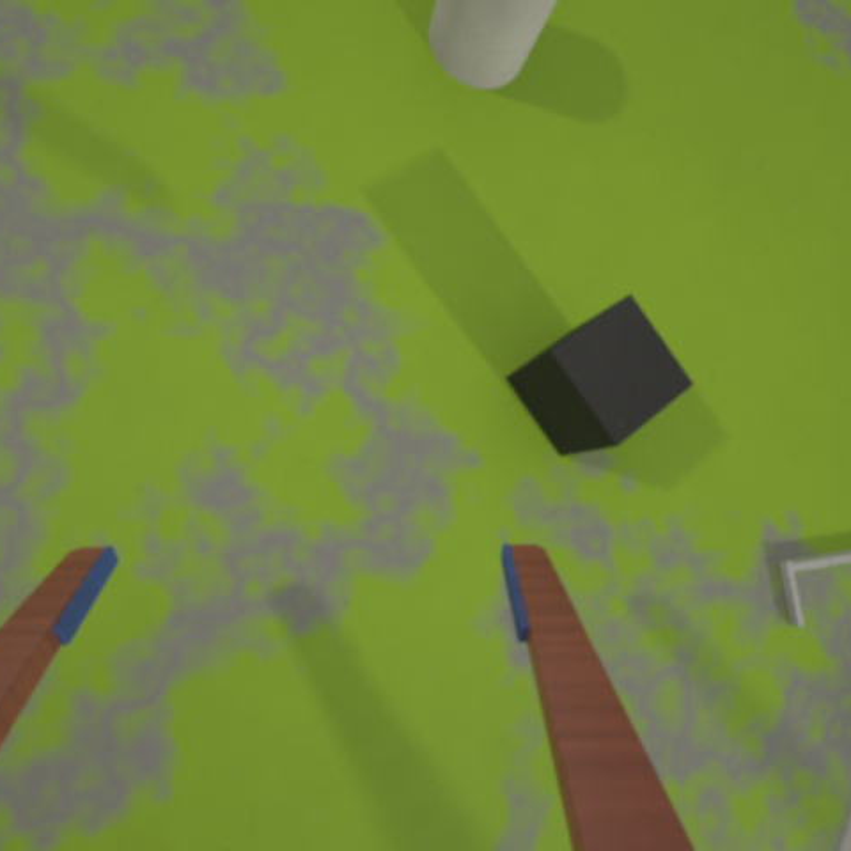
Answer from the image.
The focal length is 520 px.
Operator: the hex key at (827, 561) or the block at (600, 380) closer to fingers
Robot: The block is nearest.
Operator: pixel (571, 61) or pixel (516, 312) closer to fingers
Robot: Pixel (516, 312) is nearest.
